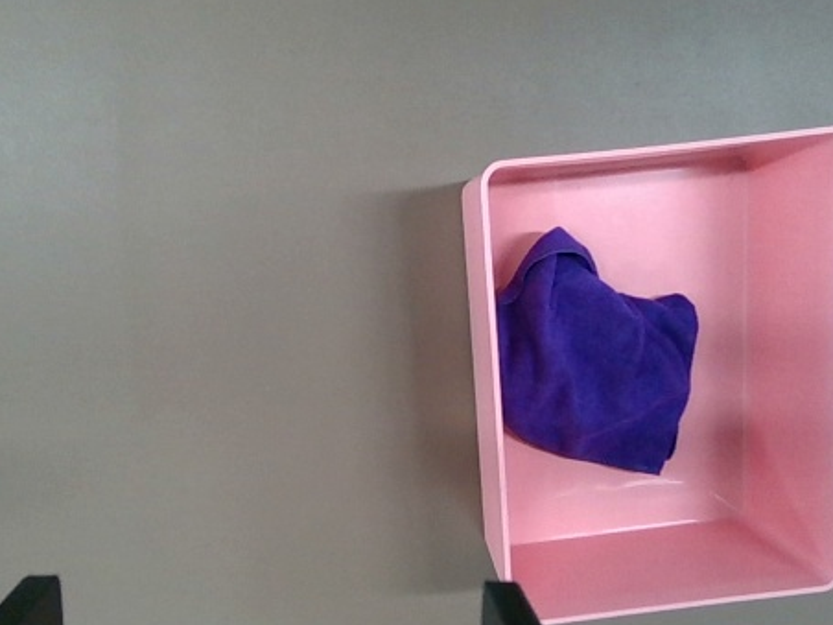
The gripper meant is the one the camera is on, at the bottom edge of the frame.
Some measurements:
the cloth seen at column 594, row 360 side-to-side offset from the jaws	21.5 cm right
